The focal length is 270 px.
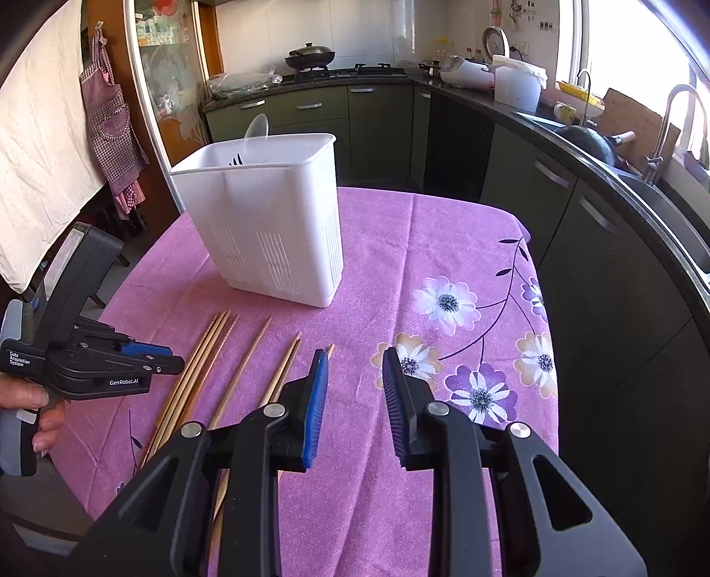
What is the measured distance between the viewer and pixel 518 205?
695 mm

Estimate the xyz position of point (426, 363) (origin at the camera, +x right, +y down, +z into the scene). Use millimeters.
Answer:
(65, 62, 231)

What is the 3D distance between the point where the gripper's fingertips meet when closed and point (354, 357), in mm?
113

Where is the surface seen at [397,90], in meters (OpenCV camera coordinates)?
(0.266, -1.201, 1.284)

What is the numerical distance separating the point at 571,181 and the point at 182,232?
817 mm

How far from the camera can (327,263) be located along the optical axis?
23.7 centimetres

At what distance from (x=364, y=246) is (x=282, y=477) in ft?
0.879

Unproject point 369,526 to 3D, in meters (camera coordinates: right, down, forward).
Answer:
(0.012, 0.170, 0.145)

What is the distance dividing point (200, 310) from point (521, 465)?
1.057ft

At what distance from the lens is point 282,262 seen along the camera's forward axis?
9.13 inches

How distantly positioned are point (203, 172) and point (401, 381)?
19.5 cm

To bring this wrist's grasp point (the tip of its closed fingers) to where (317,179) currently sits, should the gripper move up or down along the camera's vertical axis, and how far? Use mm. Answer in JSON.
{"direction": "up", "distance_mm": 113}

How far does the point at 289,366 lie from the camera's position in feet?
0.774

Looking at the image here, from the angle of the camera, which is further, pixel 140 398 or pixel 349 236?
pixel 349 236

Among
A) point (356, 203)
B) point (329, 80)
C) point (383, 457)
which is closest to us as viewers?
point (383, 457)

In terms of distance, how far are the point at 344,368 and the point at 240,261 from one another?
14.2cm

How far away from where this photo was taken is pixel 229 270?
0.272 meters

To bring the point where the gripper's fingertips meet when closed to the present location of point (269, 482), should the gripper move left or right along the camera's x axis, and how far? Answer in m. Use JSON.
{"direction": "left", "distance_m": 0.021}

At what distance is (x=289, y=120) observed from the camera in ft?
4.518

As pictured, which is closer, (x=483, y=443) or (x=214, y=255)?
(x=483, y=443)

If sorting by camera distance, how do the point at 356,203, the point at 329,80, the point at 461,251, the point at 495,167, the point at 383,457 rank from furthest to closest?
the point at 329,80, the point at 495,167, the point at 356,203, the point at 461,251, the point at 383,457

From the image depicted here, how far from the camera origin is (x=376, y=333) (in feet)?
0.832

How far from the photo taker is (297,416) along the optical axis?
7.7cm

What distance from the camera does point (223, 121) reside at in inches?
50.88

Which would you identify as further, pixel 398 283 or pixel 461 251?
pixel 461 251

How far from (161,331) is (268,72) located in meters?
1.842

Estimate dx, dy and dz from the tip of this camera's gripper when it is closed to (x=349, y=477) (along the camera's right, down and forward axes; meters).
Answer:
(-0.004, 0.102, 0.043)
